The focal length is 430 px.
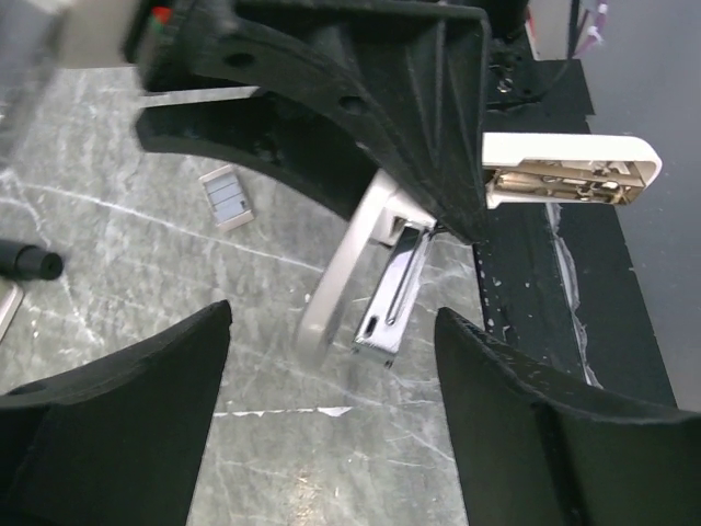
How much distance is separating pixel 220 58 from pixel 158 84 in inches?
1.67

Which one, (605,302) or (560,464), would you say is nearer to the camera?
(560,464)

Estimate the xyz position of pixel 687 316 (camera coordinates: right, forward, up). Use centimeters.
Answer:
(24.7, 31.0, -3.7)

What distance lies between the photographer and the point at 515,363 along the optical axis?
95mm

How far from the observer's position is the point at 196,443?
0.392ft

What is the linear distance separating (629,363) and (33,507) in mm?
343

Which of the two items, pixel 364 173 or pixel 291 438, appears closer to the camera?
pixel 364 173

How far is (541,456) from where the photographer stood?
0.222ft

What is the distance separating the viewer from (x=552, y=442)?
0.210ft

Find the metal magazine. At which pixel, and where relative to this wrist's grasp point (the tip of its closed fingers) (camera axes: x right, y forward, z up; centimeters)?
(389, 297), offset (1.9, -1.2, 0.8)

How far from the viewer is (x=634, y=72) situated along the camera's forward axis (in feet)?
1.292

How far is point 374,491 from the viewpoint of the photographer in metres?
0.289

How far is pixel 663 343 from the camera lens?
30.4 centimetres

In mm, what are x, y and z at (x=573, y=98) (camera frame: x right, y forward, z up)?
(204, 387, 153)

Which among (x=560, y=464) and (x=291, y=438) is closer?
(x=560, y=464)

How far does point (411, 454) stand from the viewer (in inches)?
11.62

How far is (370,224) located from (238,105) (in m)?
0.065

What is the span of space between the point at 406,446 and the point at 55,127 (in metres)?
0.448
